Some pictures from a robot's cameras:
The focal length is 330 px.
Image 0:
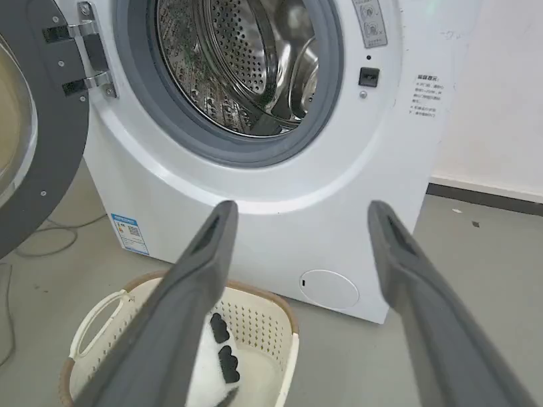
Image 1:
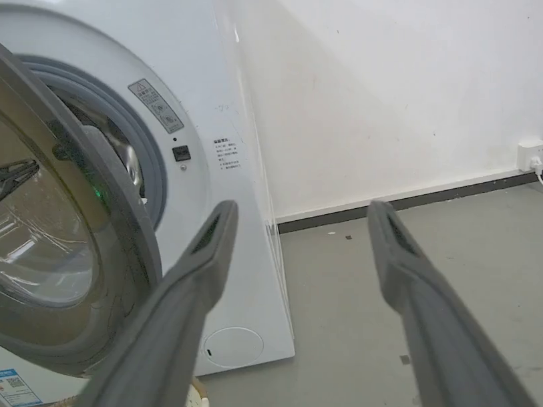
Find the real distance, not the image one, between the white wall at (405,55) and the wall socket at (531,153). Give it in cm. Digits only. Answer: 57.5
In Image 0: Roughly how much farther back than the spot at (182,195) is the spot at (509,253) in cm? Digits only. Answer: 17.0
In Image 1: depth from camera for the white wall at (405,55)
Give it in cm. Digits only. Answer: 90.4
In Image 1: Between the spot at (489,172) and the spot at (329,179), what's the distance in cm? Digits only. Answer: 57.7
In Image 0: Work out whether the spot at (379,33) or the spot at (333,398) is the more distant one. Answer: spot at (333,398)
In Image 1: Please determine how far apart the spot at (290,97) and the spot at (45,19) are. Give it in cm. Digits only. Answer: 62.7
